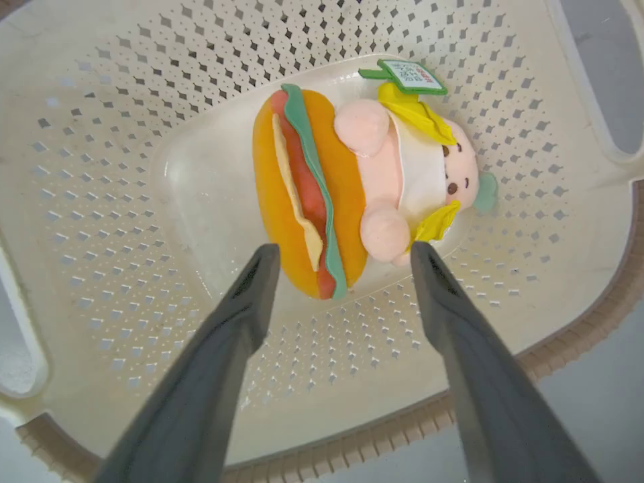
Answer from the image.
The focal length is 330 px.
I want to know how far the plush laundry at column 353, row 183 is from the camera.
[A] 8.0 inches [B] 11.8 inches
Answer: [A]
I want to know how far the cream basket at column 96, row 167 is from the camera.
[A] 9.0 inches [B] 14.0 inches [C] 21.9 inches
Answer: [A]
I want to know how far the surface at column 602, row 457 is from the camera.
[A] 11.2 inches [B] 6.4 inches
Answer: [A]
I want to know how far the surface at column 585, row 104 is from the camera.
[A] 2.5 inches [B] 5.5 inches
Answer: [B]
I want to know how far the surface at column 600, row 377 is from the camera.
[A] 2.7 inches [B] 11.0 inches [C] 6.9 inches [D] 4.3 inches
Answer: [B]
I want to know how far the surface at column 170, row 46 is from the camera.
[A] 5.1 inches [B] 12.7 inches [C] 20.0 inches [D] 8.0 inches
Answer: [D]
